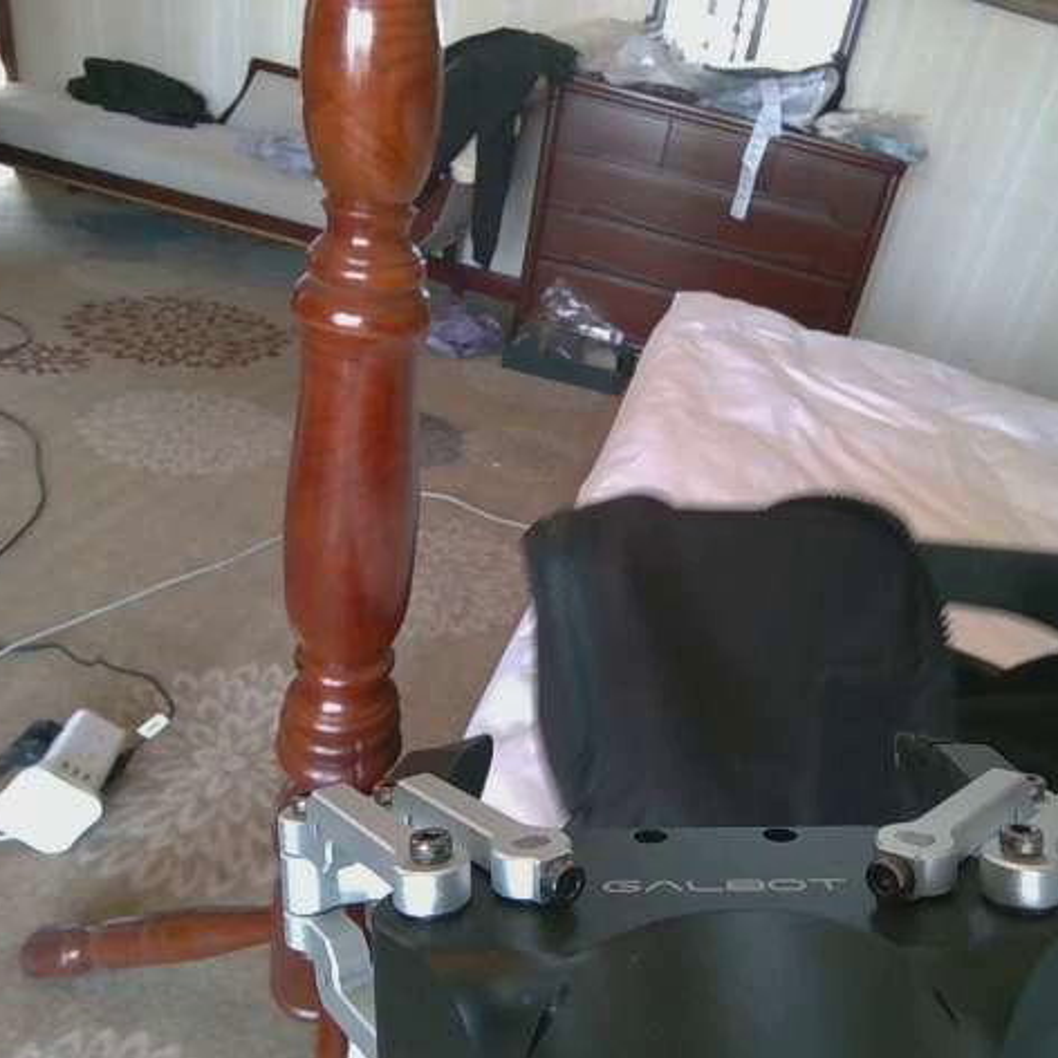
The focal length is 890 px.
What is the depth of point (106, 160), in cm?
283.8
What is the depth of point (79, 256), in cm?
290.9
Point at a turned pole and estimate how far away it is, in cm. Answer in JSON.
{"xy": [368, 50], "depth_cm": 48.6}
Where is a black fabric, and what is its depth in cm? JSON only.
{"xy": [494, 68], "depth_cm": 253.2}
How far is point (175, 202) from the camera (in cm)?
288.1
